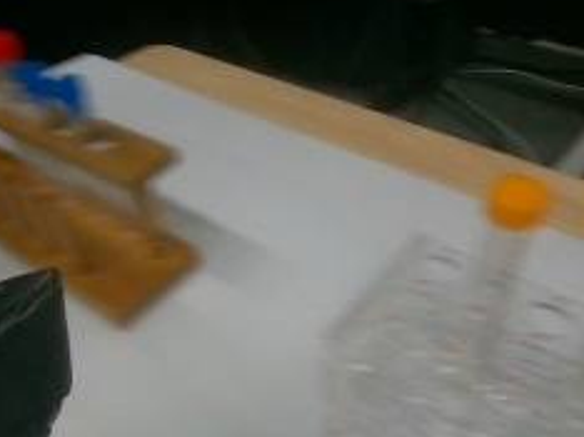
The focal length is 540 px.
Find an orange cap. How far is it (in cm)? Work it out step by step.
Position in the image: (517, 203)
Edges: (487, 202), (547, 202)
Span in pixels = 547 - 487 = 60 px
Physical span ≈ 2.0 cm
Depth = focal length * physical span / span in pixels = 540 * 2.0 / 60 = 18.0 cm
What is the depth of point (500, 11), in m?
1.990
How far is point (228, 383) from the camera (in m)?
0.281
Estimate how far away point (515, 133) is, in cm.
157.7
